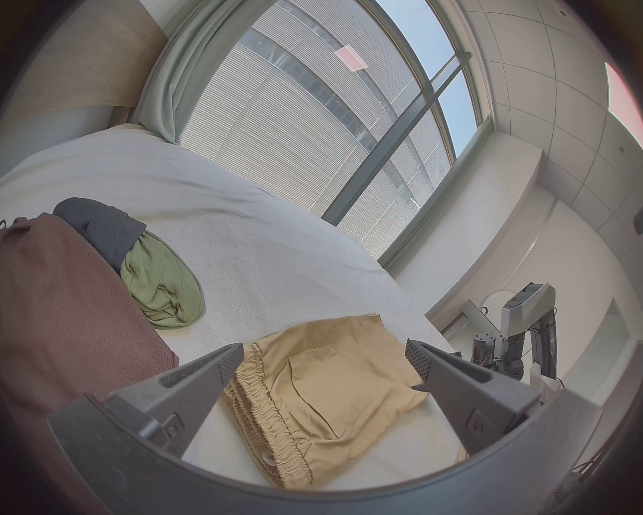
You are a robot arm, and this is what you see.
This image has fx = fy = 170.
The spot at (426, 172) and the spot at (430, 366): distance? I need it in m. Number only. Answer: 2.22
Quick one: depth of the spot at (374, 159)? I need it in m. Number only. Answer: 1.34
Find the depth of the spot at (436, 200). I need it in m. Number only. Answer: 1.72
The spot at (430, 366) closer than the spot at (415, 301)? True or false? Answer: True.
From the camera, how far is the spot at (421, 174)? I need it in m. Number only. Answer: 1.65
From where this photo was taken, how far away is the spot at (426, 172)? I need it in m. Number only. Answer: 1.67
